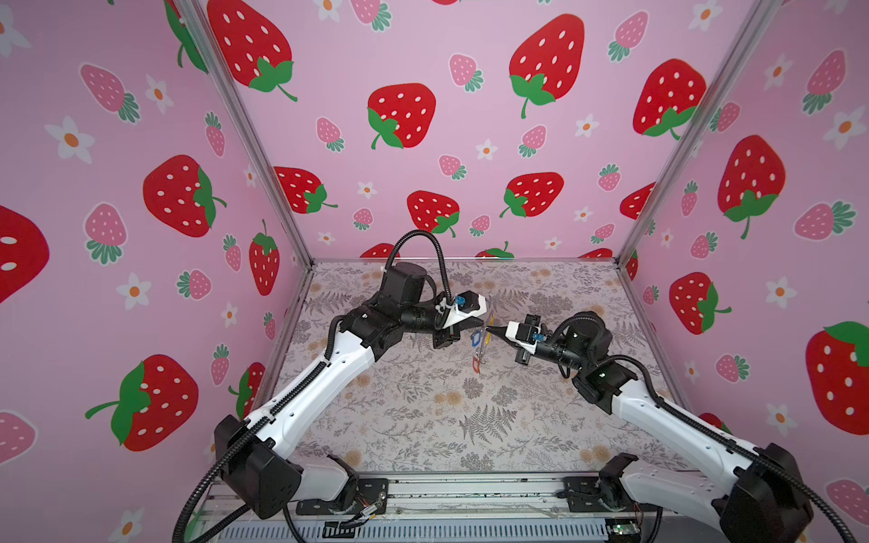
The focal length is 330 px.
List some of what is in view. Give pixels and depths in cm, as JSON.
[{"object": "aluminium frame rail front", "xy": [549, 507], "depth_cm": 75.1}]
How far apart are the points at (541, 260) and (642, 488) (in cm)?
79.8
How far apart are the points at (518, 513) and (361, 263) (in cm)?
92.3
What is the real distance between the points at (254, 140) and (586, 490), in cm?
122.0
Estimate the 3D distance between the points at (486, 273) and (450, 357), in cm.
36.2
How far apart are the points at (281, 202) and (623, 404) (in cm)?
106.4
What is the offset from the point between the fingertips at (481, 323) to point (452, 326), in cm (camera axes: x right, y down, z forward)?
-6.1, -0.3, -7.5
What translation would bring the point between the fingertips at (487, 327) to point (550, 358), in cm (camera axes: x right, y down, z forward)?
11.7, 5.4, -5.6
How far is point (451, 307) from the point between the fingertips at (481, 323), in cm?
14.5
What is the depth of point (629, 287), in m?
1.223
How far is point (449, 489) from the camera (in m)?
0.780
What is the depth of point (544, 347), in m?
0.640
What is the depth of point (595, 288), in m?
1.161
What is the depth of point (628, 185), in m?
1.053
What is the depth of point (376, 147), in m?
0.950
